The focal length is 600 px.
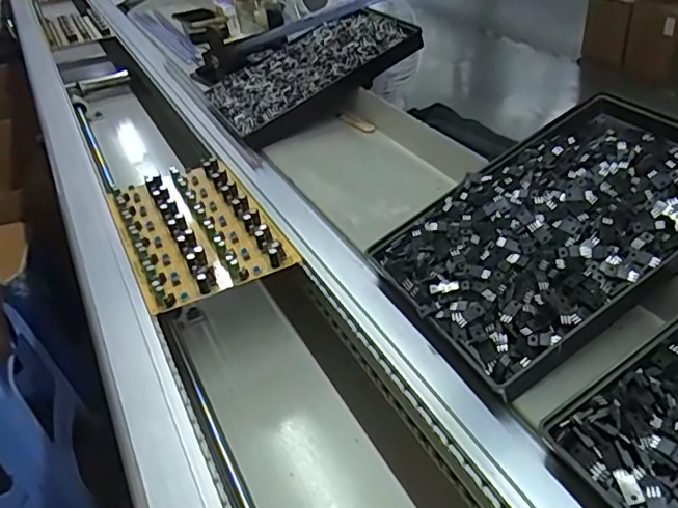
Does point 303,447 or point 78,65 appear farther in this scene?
point 78,65

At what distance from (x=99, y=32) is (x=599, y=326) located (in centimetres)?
135.2

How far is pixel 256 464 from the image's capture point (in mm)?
546

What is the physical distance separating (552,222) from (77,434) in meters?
1.190

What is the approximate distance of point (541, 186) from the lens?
0.499 meters

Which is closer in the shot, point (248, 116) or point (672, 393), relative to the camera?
point (672, 393)

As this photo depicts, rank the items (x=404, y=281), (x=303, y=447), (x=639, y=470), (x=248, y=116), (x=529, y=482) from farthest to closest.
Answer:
(x=248, y=116), (x=303, y=447), (x=404, y=281), (x=529, y=482), (x=639, y=470)

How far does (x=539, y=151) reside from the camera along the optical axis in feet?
1.771

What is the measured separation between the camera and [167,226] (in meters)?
0.667

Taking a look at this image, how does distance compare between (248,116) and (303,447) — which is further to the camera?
(248,116)

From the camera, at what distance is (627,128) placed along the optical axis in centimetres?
53.8

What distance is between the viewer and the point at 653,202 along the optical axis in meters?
0.456

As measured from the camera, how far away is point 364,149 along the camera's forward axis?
758 millimetres

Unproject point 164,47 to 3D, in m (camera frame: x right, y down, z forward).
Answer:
(-0.343, -0.410, 1.208)

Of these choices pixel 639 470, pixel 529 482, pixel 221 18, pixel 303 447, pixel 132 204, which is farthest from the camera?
pixel 221 18

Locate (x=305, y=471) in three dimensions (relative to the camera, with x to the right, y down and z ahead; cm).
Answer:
(-2.8, 18.9, 52.0)

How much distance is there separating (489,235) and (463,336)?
99 mm

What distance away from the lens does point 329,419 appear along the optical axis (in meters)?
0.568

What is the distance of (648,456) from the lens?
0.333m

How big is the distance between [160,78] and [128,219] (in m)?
0.566

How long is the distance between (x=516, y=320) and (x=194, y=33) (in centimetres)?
96.7

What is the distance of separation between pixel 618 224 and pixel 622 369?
126mm

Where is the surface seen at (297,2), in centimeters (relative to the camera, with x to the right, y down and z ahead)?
(-7.4, -45.3, 108.0)
